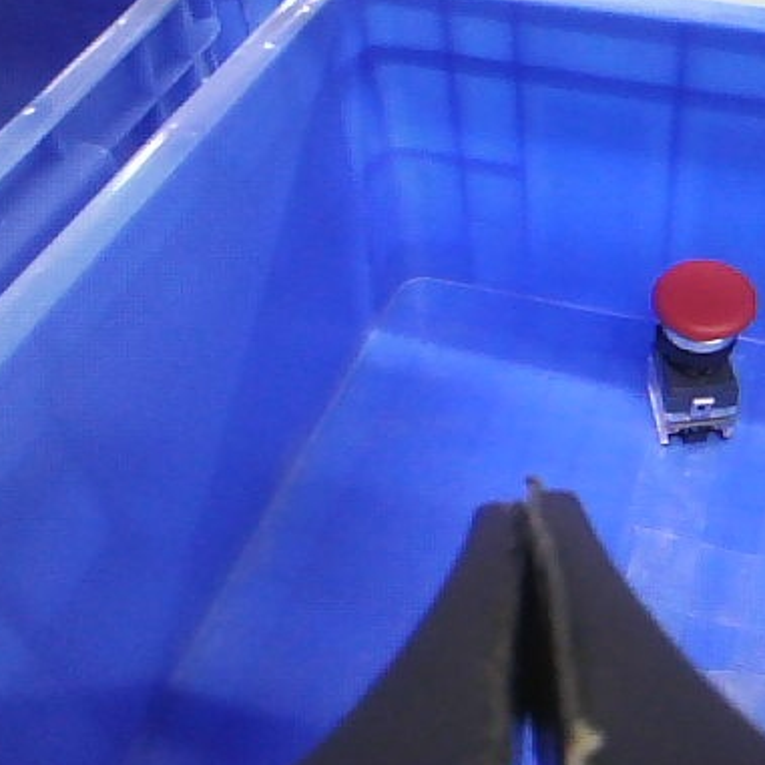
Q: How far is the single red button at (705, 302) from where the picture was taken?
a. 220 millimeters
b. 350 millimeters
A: b.
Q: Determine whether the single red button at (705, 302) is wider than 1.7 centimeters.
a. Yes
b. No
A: a.
